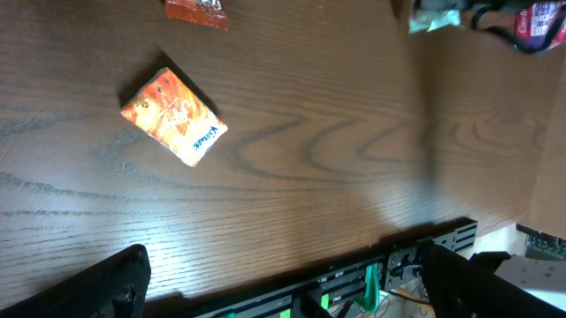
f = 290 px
How far is the spot at pixel (467, 183) to the spot at pixel (312, 129)? Measure in meters. Digits only.
0.432
How far is the spot at pixel (264, 64) to the spot at pixel (341, 108)? Measure in meters. Digits only.
0.122
How far is the spot at pixel (125, 38) to the spot at pixel (504, 247)? Measure in meters. Digits only.
0.982
Along the viewing direction, how far away is the spot at pixel (504, 247)? Measure in meters. Digits only.
0.784
What's the depth of the spot at pixel (264, 64) in this frame? Measure in meters. Digits only.
0.306
Which of the spot at pixel (125, 38) and the spot at pixel (350, 165) is at the greater distance from the camera?
spot at pixel (350, 165)
Between the spot at pixel (467, 183) and the spot at pixel (312, 129), which is further from where the shot was taken?
spot at pixel (467, 183)
